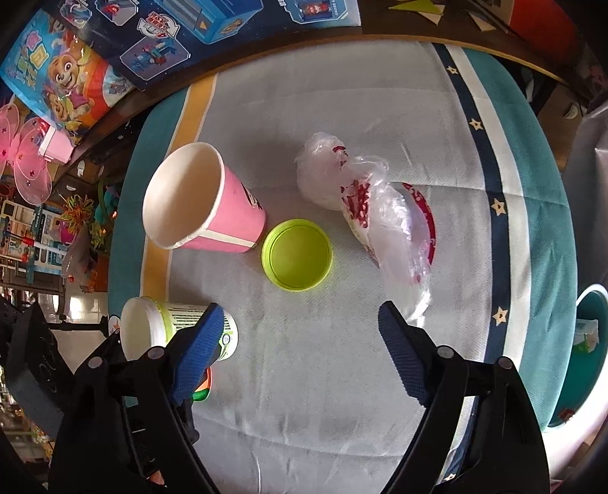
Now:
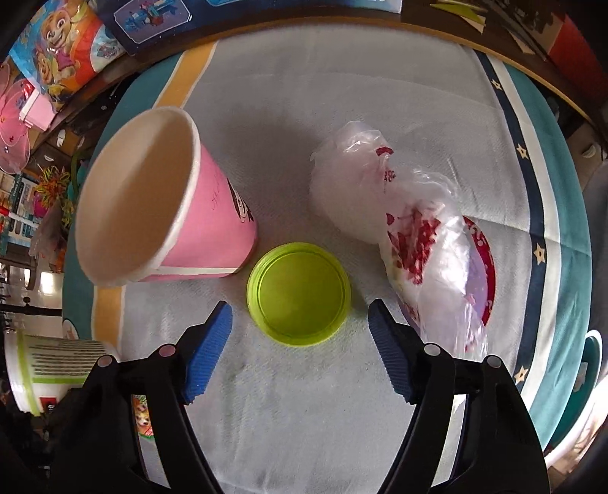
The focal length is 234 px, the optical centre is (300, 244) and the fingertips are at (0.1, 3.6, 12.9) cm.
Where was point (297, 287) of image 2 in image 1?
[296, 250]
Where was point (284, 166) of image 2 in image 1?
[280, 169]
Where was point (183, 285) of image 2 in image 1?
[216, 258]
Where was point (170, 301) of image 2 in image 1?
[206, 272]
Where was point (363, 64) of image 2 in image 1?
[334, 79]
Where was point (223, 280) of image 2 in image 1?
[244, 253]
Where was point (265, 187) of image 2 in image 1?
[267, 185]
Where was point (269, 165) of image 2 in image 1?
[269, 170]
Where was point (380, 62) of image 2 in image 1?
[348, 74]
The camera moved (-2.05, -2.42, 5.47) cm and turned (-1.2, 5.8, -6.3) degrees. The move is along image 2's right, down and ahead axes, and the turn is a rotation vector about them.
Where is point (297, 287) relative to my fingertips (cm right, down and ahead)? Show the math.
In image 1: (296, 250)
Lens distortion: small
Without the rotation = (296, 250) rotated by (1.2, -5.8, 6.3) degrees = (272, 243)
Shift in y = 243 - 287 = -44 px
Pixels from centre = 243 - 244 = -1 px
Depth = (focal length · move down - pixels from centre · move ahead) / shift = (234 · (-2.42) - (-1) · 5.47) / (-44) = (-566.28 - (-5.47)) / (-44) = -560.81 / (-44) = 12.7 cm
Right of the camera = (x - centre x) · depth / focal length = (297 - 300) · 12.7 / 234 = -0.2 cm
Down from the camera = (y - centre y) · depth / focal length = (287 - 244) · 12.7 / 234 = 2.3 cm
From the fingertips = (right, down, depth) - fingertips = (-0.2, 2.3, 12.7) - (0.1, 3.6, 12.9) = (-0.3, -1.3, -0.2) cm
Is that point where the fingertips would close? maybe
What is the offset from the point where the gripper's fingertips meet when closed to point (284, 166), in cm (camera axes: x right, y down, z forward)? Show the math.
In image 1: (280, 169)
Lens distortion: small
Without the rotation = (280, 169) rotated by (1.2, -5.8, 6.3) degrees = (265, 160)
Shift in x = 265 - 284 = -19 px
Pixels from centre = 265 - 300 = -35 px
Depth = (focal length · move right - pixels from centre · move ahead) / shift = (234 · (-2.05) - (-35) · 5.47) / (-19) = (-479.7 - (-191.45)) / (-19) = -288.25 / (-19) = 15.2 cm
Right of the camera ≈ -1.1 cm
Down from the camera ≈ -5.3 cm
From the fingertips = (right, down, depth) - fingertips = (-1.1, -5.3, 15.2) - (0.1, 3.6, 12.9) = (-1.2, -8.9, 2.3) cm
Is that point where the fingertips would close? no
